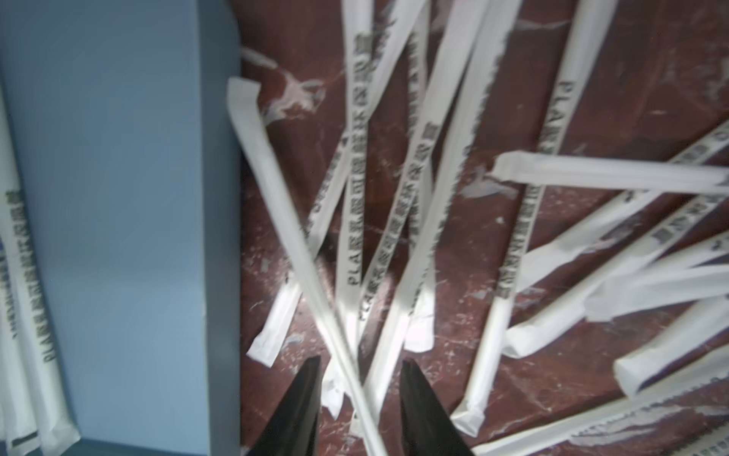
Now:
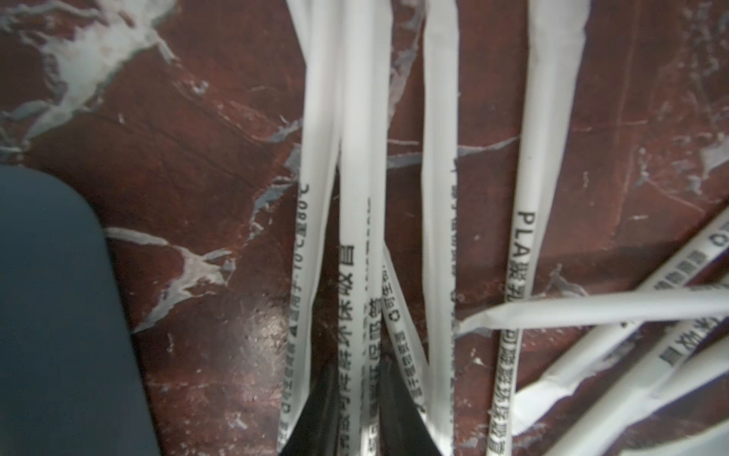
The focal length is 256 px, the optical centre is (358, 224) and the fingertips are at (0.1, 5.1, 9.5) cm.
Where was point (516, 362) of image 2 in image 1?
[533, 217]
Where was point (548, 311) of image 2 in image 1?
[570, 166]
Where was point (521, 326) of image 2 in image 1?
[544, 182]
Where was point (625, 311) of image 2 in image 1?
[635, 181]
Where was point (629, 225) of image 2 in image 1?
[649, 118]
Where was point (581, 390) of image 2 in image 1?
[579, 264]
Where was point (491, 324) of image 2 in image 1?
[518, 171]
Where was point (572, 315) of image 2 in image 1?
[590, 174]
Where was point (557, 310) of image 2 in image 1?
[578, 166]
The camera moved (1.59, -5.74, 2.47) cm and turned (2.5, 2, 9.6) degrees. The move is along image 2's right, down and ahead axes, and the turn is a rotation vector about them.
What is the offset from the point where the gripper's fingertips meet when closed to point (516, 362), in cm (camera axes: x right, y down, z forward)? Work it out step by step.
Match in image 1: (533, 217)
Lens distortion: small
With the camera's turn undone = (533, 217) rotated by (-2.5, -2, -9.6) degrees = (517, 201)
Disparity in y = 201 - 362 = -161 px
Pixels from centre = 201 - 224 = -23 px
Depth = (focal length * move down - pixels from centre * move ahead) / disparity = (256 * (-5.74) - (-23) * 2.47) / (-161) = (-1469.44 - (-56.81)) / (-161) = -1412.63 / (-161) = 8.8 cm
Right of the camera ~ 5.4 cm
Down from the camera ~ 4.4 cm
From the fingertips = (right, down, depth) - fingertips = (5.4, 4.4, 8.8) - (0.1, 5.1, 9.5) = (5.3, -0.7, -0.7) cm
Would closing now pinch that exact spot? no
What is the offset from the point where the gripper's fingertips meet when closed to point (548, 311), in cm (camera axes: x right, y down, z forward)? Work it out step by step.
Match in image 1: (570, 166)
Lens distortion: small
With the camera's turn undone = (570, 166) rotated by (-2.5, -2, -9.6) degrees = (542, 147)
Disparity in y = 147 - 311 = -164 px
Pixels from centre = 147 - 224 = -77 px
Depth = (focal length * move down - pixels from centre * move ahead) / disparity = (256 * (-5.74) - (-77) * 2.47) / (-164) = (-1469.44 - (-190.19)) / (-164) = -1279.25 / (-164) = 7.8 cm
Right of the camera ~ 5.8 cm
Down from the camera ~ 2.5 cm
From the fingertips = (right, down, depth) - fingertips = (5.8, 2.5, 7.8) - (0.1, 5.1, 9.5) = (5.7, -2.6, -1.7) cm
Would closing now pinch that exact spot? no
